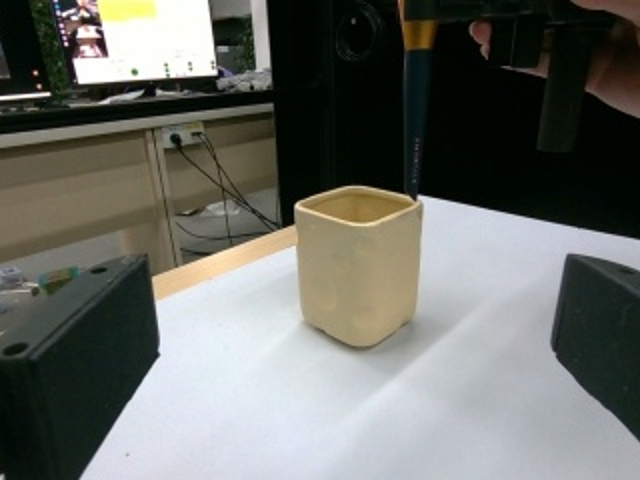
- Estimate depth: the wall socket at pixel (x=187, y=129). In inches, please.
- Approximately 60.5 inches.
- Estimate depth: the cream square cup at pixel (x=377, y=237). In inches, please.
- Approximately 11.8 inches.
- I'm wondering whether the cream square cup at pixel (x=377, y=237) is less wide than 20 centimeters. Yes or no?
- Yes.
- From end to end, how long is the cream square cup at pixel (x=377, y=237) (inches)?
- Approximately 5.4 inches.
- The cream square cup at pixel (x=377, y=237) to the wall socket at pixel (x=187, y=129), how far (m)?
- Approximately 1.393 meters.
